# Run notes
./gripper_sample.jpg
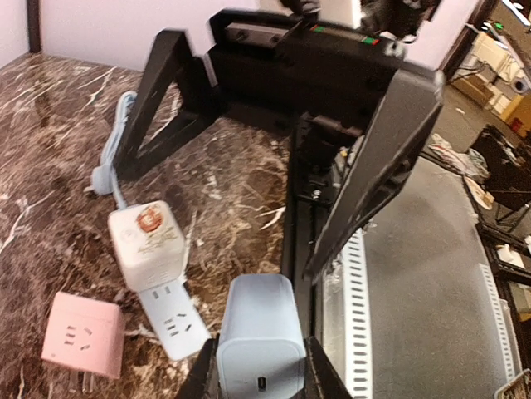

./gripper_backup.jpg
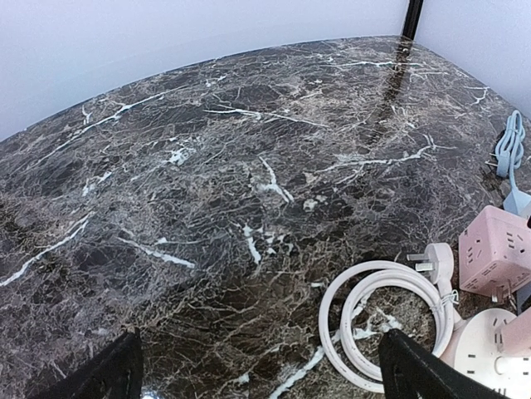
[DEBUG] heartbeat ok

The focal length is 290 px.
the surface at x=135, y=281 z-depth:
0.224 metres
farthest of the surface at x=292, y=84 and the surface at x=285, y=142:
The surface at x=292, y=84
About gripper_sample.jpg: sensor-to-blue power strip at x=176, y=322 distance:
0.238 metres
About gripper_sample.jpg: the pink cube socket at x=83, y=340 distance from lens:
0.173 metres
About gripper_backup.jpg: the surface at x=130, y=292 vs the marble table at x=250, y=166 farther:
The marble table at x=250, y=166
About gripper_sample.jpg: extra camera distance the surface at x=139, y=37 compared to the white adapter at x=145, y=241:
0.340 metres
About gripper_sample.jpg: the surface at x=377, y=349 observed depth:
0.300 metres
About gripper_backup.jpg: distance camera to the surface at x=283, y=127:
0.352 metres
